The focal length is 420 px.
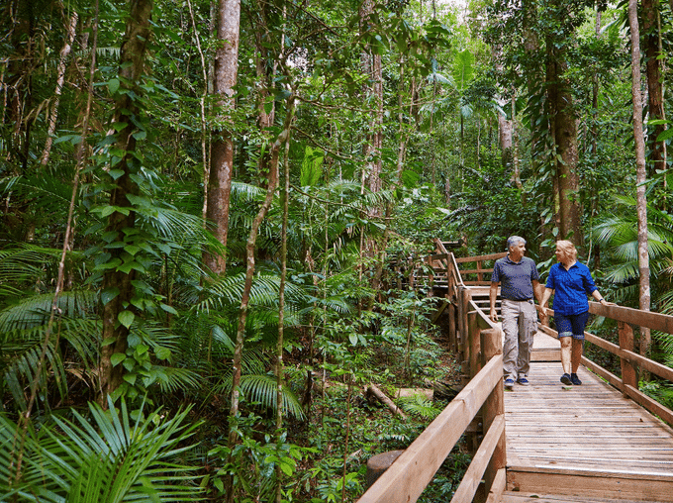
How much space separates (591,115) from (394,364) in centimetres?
666

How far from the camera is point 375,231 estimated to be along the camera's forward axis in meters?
5.29

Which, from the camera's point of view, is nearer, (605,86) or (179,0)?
(179,0)

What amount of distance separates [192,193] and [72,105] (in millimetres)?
1313

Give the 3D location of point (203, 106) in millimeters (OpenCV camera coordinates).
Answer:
(-1459, -1589, 4574)

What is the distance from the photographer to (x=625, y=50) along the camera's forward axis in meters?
8.92

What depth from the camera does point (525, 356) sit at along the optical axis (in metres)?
4.86

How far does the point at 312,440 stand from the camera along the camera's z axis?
14.7 feet

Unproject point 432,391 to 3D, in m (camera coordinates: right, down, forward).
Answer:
(1.63, 2.38, 7.10)

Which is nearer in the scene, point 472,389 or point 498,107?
point 472,389

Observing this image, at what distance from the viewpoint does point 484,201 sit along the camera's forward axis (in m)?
16.2

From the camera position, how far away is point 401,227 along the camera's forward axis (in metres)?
9.47

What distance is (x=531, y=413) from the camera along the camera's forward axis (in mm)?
4129

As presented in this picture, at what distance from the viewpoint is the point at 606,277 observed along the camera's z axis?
282 inches

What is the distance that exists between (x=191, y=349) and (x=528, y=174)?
15.1m

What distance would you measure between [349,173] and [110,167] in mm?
4027

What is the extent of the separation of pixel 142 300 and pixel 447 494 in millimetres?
4052

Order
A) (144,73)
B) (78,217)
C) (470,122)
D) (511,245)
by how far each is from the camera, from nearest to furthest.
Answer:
(144,73) < (78,217) < (511,245) < (470,122)

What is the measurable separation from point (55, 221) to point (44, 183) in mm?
1117

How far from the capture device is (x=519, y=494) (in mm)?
2879

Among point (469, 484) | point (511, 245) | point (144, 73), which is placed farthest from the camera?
point (511, 245)

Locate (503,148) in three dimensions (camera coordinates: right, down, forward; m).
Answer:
(7.44, -4.62, 18.62)

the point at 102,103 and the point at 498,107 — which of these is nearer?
the point at 102,103
